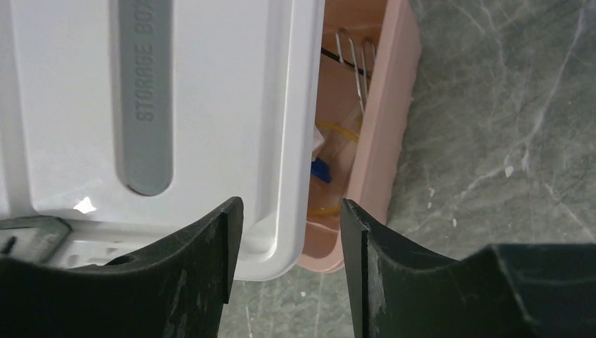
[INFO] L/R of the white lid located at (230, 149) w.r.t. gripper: left
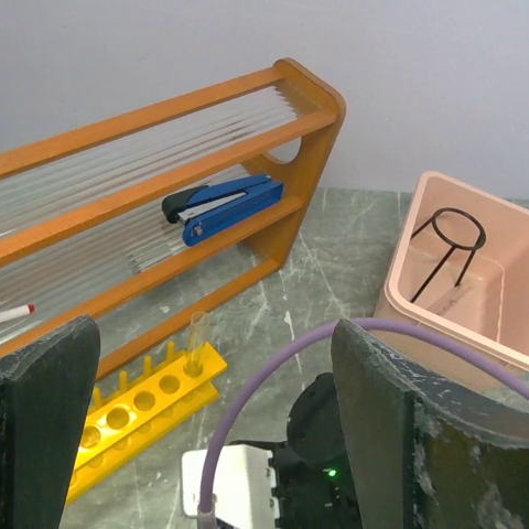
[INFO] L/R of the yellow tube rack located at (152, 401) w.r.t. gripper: left
